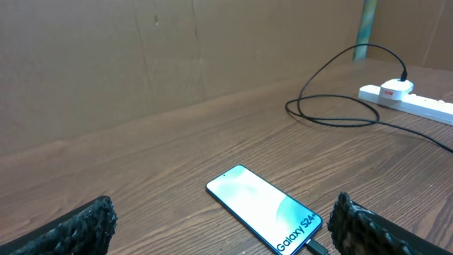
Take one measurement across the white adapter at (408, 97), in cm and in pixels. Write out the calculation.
True size ≈ 6.5 cm
Endpoints: (405, 111), (412, 84)
Size in pixels = √((412 - 405)² + (111 - 84)²) = 28 px
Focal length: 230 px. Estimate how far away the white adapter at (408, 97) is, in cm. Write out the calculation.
Distance from the camera = focal length × true size / size in pixels = 230 × 6.5 / 28 = 53.4 cm
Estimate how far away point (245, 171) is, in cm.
36.9
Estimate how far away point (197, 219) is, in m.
0.305
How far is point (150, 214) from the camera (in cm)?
31.8
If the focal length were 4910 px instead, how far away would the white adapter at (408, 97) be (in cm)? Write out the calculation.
Distance from the camera = focal length × true size / size in pixels = 4910 × 6.5 / 28 = 1139.8 cm
